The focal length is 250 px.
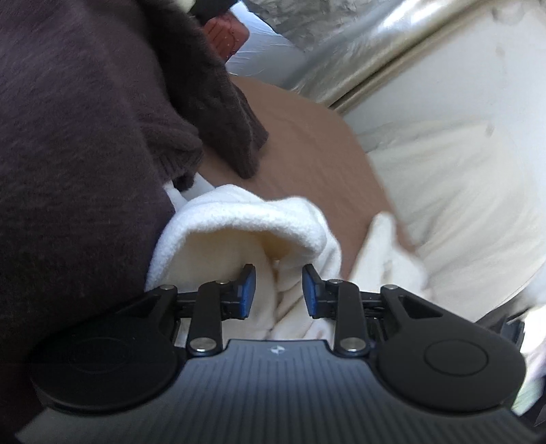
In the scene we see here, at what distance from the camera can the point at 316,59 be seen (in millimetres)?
898

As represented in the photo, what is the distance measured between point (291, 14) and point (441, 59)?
2.840ft

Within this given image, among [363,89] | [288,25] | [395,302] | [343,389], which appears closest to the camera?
[343,389]

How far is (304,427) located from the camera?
3.7cm

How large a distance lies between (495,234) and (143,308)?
103.0cm

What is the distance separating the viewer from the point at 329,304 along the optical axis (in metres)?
0.101

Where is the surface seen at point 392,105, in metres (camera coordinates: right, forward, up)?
(0.566, 1.091, 0.553)

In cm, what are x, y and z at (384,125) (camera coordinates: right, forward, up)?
(51.3, 109.9, 44.4)

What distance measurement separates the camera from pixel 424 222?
823 millimetres

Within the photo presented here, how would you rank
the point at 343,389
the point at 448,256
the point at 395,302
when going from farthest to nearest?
the point at 448,256
the point at 395,302
the point at 343,389

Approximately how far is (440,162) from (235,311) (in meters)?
0.938

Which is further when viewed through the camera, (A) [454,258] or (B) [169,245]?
(A) [454,258]

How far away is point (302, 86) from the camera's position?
3.391 feet

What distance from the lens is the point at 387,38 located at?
75.4cm

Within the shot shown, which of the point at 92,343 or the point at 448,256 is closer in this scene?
the point at 92,343

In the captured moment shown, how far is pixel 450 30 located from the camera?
2.300ft

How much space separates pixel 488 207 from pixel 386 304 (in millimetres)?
927

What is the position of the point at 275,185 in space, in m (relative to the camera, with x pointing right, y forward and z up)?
(-0.003, 0.339, 0.043)

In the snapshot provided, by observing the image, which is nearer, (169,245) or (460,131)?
(169,245)

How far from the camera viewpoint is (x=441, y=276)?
796mm

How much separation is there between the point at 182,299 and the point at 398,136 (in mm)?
1077

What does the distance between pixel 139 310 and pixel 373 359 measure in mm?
79

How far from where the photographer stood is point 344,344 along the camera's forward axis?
6.3 centimetres
